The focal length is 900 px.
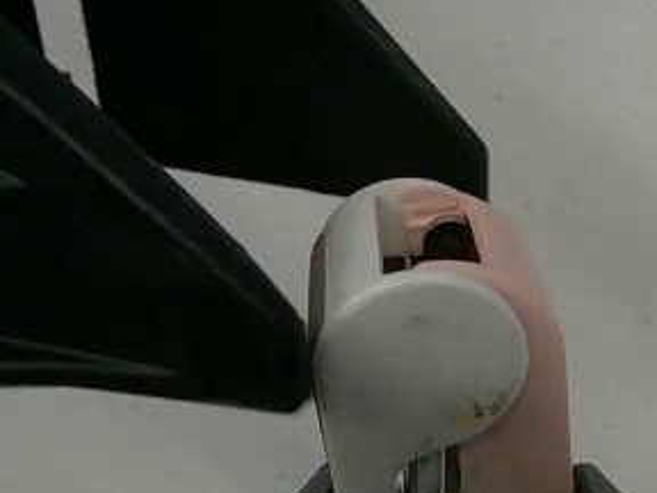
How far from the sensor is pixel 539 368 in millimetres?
104

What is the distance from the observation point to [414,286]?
10.0 centimetres

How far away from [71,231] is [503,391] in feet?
0.166

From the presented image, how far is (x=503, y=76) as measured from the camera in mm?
435

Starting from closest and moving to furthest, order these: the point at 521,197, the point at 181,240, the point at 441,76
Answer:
the point at 181,240
the point at 521,197
the point at 441,76

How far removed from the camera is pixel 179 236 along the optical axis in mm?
100

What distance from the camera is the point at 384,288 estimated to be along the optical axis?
10.1 centimetres

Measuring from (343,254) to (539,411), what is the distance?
31 millimetres

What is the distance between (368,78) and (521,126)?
0.286 m

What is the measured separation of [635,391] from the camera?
1.194ft

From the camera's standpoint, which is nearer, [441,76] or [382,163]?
[382,163]

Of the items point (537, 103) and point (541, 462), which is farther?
point (537, 103)

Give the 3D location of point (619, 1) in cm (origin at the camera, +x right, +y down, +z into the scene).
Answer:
(13.8, -11.7, 42.6)

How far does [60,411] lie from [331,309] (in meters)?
0.391

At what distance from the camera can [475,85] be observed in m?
0.439

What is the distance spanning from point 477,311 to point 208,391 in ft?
0.109

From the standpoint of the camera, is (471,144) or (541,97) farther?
(541,97)

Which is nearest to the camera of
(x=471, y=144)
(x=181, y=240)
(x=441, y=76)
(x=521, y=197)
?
(x=181, y=240)

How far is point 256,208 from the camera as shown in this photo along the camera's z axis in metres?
0.460

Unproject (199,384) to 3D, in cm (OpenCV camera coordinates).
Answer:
(-1.5, 1.6, 10.8)

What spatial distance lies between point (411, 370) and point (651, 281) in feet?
0.995

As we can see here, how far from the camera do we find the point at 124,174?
0.099 m

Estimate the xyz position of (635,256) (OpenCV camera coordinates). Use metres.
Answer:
(0.135, 0.004, 0.383)
